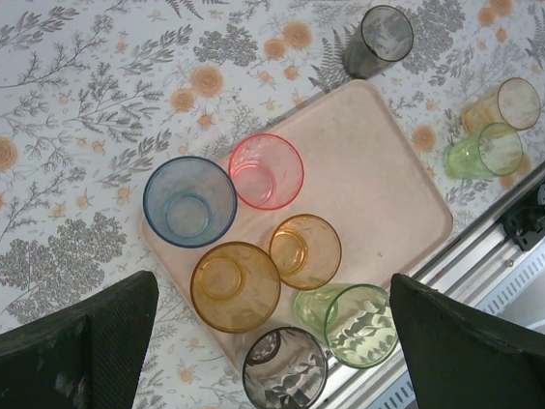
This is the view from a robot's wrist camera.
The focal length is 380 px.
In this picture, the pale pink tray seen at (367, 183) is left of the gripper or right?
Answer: Confirmed: right.
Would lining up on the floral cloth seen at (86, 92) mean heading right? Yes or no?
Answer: no
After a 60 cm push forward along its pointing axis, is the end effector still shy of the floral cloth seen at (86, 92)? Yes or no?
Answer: no
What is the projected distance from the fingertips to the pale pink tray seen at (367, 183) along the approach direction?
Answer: 31.8 cm in the pointing direction.
